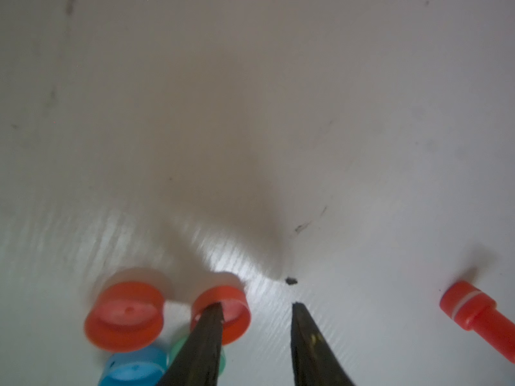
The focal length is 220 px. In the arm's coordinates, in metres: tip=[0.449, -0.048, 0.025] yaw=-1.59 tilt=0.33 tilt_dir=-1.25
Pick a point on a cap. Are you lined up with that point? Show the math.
Cap: pixel (123, 325)
Going straight down, the gripper lands at: (252, 301)
Error right in the image ≈ -0.052 m
Error up in the image ≈ 0.005 m, ignoring height (the point only appears below the landing spot because of the viewpoint)
Image right, in the arm's axes = (cos(yaw), sin(yaw)) = (cos(-1.59), sin(-1.59)) = (-0.019, -1.000)
Image up, in the arm's axes = (-sin(yaw), cos(yaw)) = (1.000, -0.019)
Move = error right × image right + error up × image up = -0.052 × (-0.019, -1.000) + 0.005 × (1.000, -0.019) = (0.006, 0.052) m
Goal = tip + move = (0.449, -0.048) + (0.006, 0.052) = (0.455, 0.004) m
Length of the move = √(0.006² + 0.052²) = 0.052 m
Lined up (within 0.02 m)? 0.052 ≥ 0.02, so no
